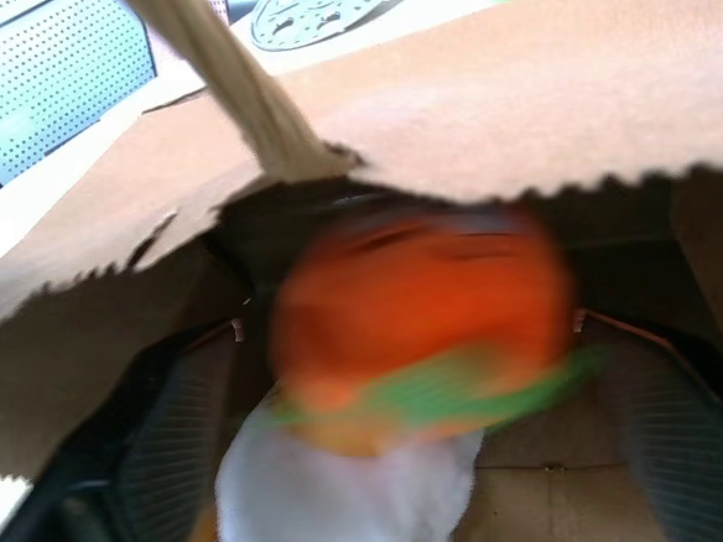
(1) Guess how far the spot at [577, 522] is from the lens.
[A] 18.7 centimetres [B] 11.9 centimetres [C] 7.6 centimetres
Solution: B
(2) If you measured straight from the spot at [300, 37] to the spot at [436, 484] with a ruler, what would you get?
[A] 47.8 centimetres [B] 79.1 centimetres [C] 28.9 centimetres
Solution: A
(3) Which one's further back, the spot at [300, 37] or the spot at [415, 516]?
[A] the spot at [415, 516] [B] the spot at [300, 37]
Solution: B
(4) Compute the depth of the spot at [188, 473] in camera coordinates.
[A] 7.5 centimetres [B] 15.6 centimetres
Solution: A
